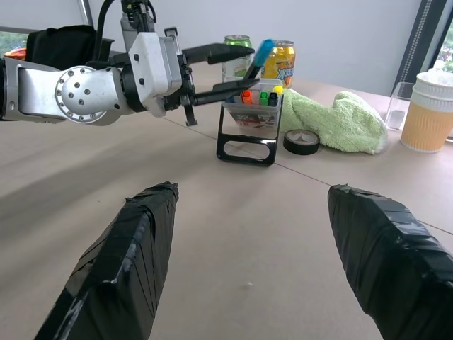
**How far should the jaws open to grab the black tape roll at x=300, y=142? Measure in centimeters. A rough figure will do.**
5cm

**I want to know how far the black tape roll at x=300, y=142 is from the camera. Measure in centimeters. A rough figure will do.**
37cm

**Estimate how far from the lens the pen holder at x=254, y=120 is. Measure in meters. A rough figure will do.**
0.37m

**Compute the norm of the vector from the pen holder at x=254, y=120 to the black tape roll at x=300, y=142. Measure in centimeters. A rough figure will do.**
7cm

